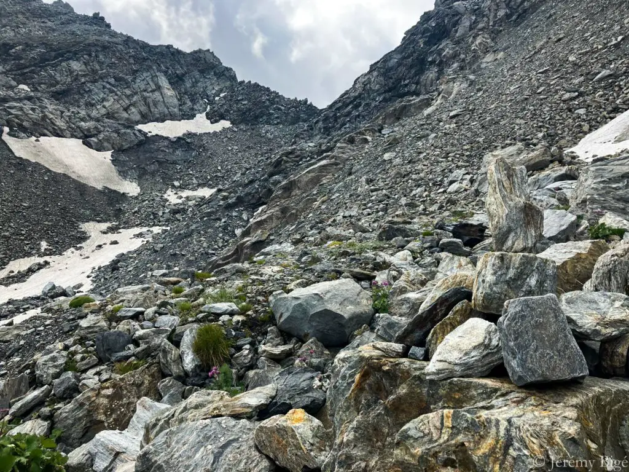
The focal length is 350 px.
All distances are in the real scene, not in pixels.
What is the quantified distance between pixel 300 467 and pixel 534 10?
62.1m

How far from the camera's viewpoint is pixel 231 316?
9031mm

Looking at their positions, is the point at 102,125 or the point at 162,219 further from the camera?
the point at 102,125

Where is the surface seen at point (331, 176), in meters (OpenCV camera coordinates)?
(1.81, -6.34, 36.97)

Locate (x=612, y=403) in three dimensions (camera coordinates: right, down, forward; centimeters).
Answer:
(239, 134, 277)

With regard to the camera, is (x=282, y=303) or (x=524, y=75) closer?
(x=282, y=303)

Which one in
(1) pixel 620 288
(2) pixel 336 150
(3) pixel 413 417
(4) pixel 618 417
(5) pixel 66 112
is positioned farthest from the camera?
(5) pixel 66 112

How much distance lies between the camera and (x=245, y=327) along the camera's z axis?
851 cm

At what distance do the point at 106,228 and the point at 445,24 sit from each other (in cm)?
6896

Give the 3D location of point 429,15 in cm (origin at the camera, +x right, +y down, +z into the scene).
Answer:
(2317, -4443, 6956)

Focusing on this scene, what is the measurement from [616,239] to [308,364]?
25.6 feet

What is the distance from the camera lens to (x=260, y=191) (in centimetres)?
4534

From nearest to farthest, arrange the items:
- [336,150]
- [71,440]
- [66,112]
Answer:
[71,440]
[336,150]
[66,112]

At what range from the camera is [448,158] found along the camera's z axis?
2412 centimetres

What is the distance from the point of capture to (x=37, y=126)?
66.8 meters

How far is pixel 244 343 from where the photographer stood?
7.85m

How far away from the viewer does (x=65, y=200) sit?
186 feet

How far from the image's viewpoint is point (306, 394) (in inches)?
203

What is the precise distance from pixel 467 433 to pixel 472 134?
26.8 m

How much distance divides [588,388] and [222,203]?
46.1 meters

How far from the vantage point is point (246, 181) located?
5038 centimetres

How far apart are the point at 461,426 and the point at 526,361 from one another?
32.4 inches
